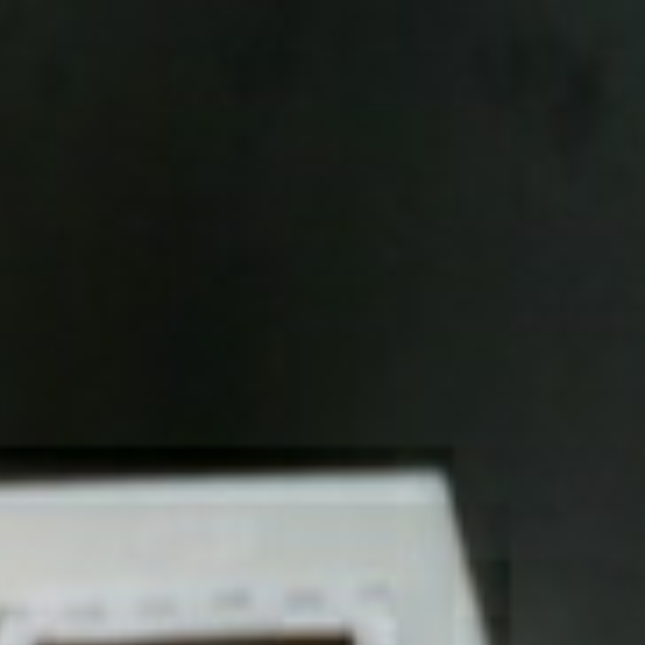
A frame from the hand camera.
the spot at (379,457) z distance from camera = 13.4 centimeters
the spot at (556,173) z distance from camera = 12.8 centimeters
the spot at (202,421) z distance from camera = 13.3 centimeters
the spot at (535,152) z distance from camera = 12.7 centimeters
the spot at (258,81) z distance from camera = 12.7 centimeters
